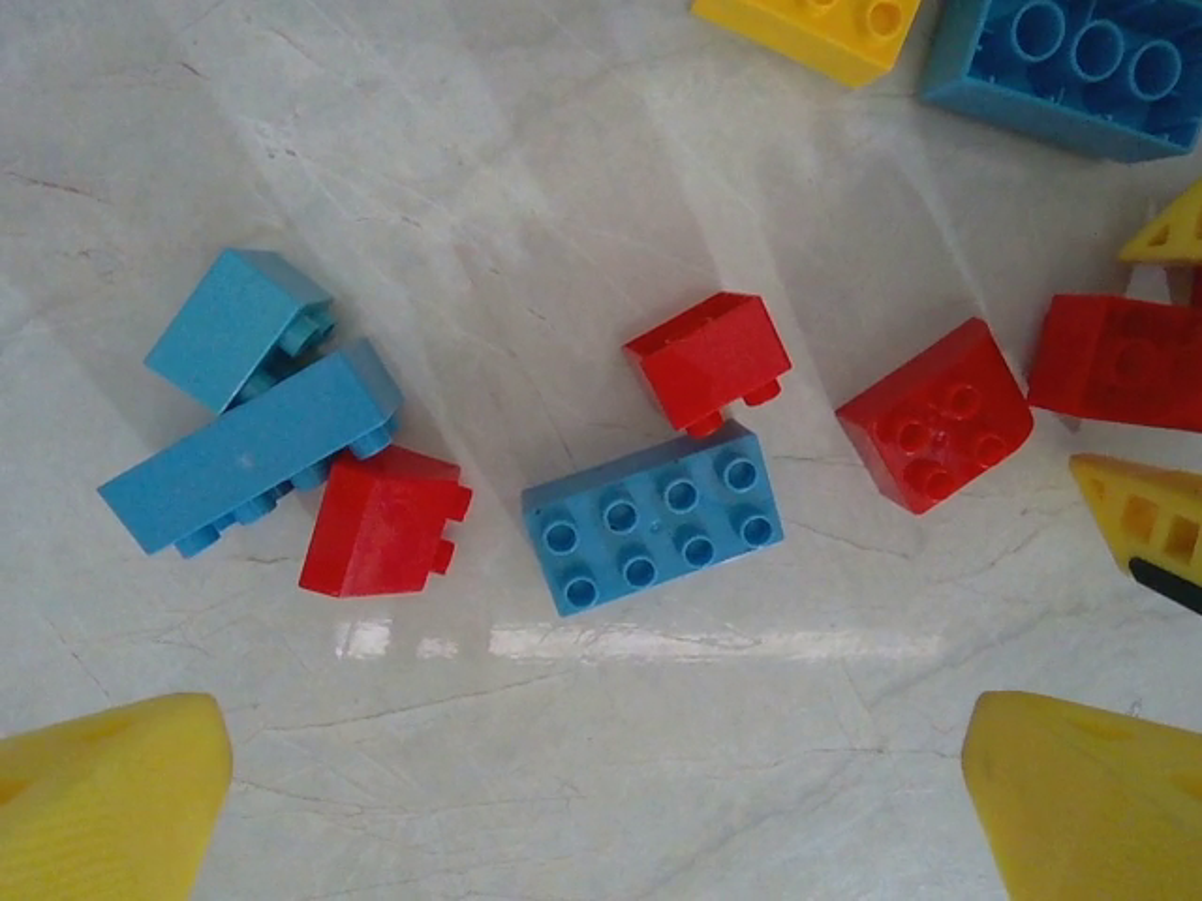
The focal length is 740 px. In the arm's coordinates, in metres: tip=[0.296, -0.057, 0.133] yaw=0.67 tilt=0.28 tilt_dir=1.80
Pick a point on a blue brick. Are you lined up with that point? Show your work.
Blue brick: at (686, 505)
Going straight down, the gripper lands at: (545, 517)
Error right in the image ≈ 0.035 m
Error up in the image ≈ 0.003 m
Image right, in the arm's axes = (cos(yaw), sin(yaw)) = (cos(0.67), sin(0.67)) = (0.784, 0.621)
Image up, in the arm's axes = (-sin(yaw), cos(yaw)) = (-0.621, 0.784)
Move = error right · image right + error up · image up = 0.035 · (0.784, 0.621) + 0.003 · (-0.621, 0.784) = (0.026, 0.024) m
Target = tip + move = (0.296, -0.057) + (0.026, 0.024) = (0.322, -0.033) m
Length of the move = √(0.026² + 0.024²) = 0.035 m
Lined up (within 0.02 m)? 0.035 ≥ 0.02, so no
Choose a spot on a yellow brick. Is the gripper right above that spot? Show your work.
Yellow brick: at (849, 38)
Going straight down, the gripper lands at: (545, 517)
Error right in the image ≈ 0.072 m
Error up in the image ≈ 0.113 m
Image right, in the arm's axes = (cos(yaw), sin(yaw)) = (cos(0.67), sin(0.67)) = (0.784, 0.621)
Image up, in the arm's axes = (-sin(yaw), cos(yaw)) = (-0.621, 0.784)
Move = error right · image right + error up · image up = 0.072 · (0.784, 0.621) + 0.113 · (-0.621, 0.784) = (-0.014, 0.133) m
Target = tip + move = (0.296, -0.057) + (-0.014, 0.133) = (0.282, 0.076) m
Length of the move = √((-0.014)² + 0.133²) = 0.134 m
Lined up (within 0.02 m)? 0.134 ≥ 0.02, so no
